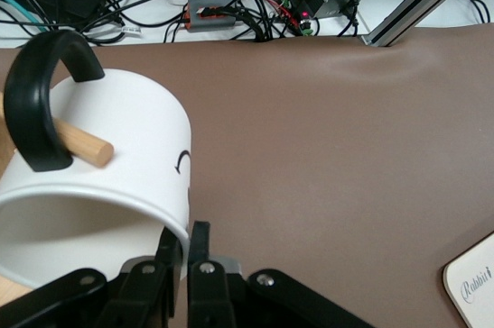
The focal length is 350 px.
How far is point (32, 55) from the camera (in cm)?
12.4
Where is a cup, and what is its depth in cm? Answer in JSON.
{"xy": [61, 214], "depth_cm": 18.4}
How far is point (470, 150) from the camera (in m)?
0.708
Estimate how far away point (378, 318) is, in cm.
48.8
